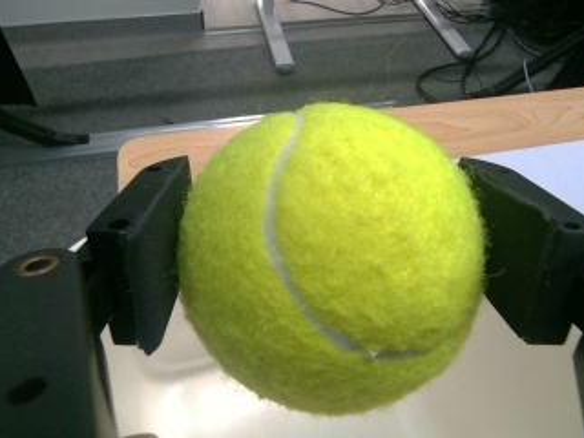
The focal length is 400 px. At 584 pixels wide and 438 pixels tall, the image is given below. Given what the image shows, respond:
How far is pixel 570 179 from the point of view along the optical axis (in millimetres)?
381

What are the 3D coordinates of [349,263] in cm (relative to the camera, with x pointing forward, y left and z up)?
(7.1, -1.0, -0.8)

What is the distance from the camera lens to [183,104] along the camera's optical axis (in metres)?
1.34

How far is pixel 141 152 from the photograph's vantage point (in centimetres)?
36.2

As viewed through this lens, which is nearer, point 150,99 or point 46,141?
point 46,141

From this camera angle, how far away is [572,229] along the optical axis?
0.08 meters

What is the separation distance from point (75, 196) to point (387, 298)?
123.0cm

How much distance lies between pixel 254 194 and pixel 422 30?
1969 millimetres

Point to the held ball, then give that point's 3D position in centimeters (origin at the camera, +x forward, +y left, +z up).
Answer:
(331,254), at (7.1, -0.7, -0.6)

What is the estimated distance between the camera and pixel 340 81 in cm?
148.8

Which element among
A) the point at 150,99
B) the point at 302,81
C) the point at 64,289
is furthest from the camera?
the point at 302,81

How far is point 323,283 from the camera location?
7.2cm

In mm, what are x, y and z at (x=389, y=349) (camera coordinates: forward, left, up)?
(74, -18, -24)

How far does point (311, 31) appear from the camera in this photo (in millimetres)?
1662

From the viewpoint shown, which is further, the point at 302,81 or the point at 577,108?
the point at 302,81

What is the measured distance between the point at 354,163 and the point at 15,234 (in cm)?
122.0

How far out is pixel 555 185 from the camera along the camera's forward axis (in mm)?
375

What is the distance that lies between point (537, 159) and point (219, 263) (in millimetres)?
414
